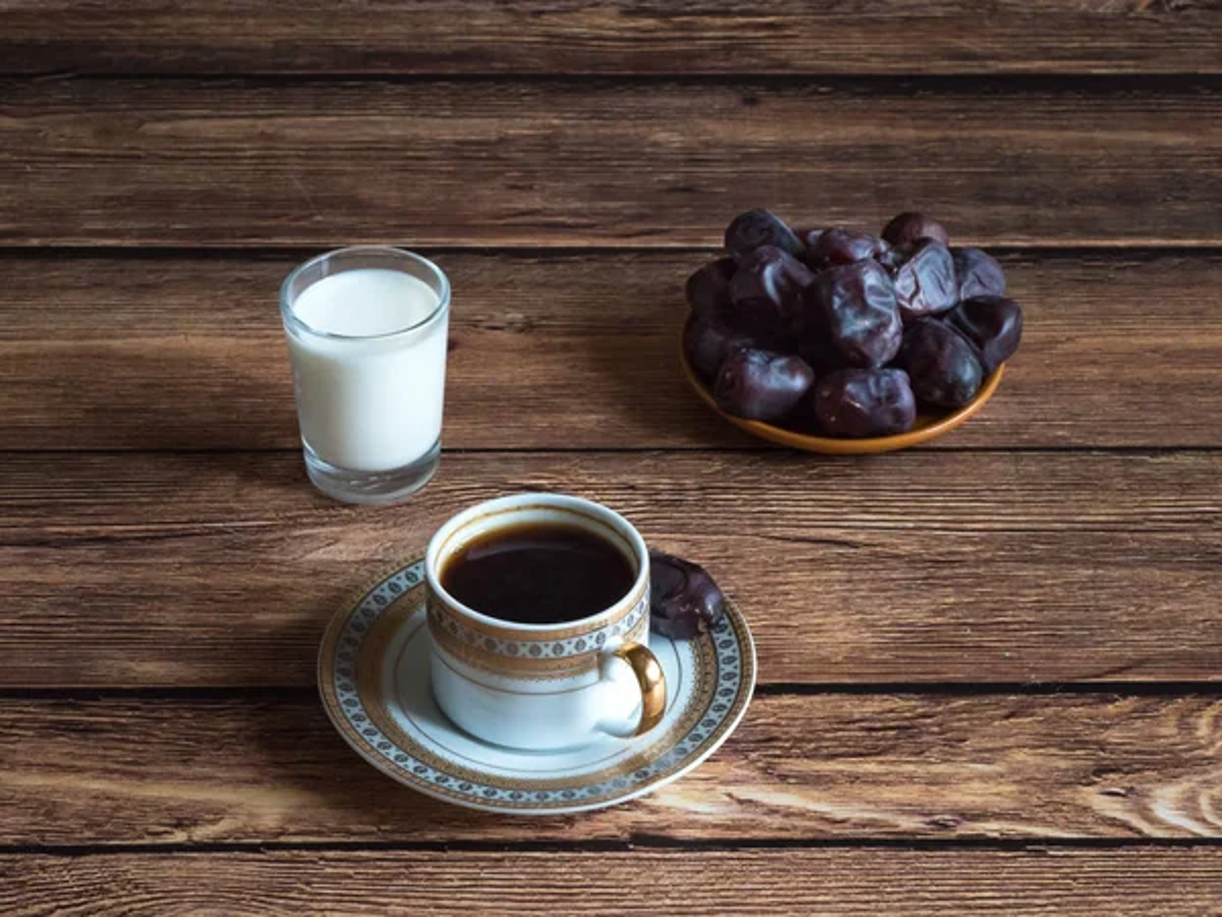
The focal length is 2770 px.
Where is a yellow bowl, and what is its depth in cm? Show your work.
Position in the image: (846, 445)
Endpoints: (703, 400), (964, 420)
Size in pixels = √((964 - 703)² + (420 - 400)²) = 262 px
True size ≈ 8.6 cm
Depth = focal length · true size / size in pixels = 2770 · 8.6 / 262 = 90.9 cm
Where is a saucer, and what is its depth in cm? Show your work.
Position in the image: (510, 775)
Endpoints: (322, 693), (730, 730)
Size in pixels = √((730 - 322)² + (730 - 693)²) = 410 px
True size ≈ 11.6 cm
Depth = focal length · true size / size in pixels = 2770 · 11.6 / 410 = 78.4 cm
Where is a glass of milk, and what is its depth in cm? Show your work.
Position in the image: (369, 369)
Endpoints: (363, 247), (373, 502)
Size in pixels = √((373 - 363)² + (502 - 247)²) = 255 px
True size ≈ 8.2 cm
Depth = focal length · true size / size in pixels = 2770 · 8.2 / 255 = 89.1 cm
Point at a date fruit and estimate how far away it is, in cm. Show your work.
Position in the image: (860, 312)
Endpoints: (842, 265), (880, 365)
Size in pixels = √((880 - 842)² + (365 - 265)²) = 107 px
True size ≈ 3.5 cm
Depth = focal length · true size / size in pixels = 2770 · 3.5 / 107 = 90.6 cm
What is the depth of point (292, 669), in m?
0.83
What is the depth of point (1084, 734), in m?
0.81
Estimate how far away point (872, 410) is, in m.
0.91
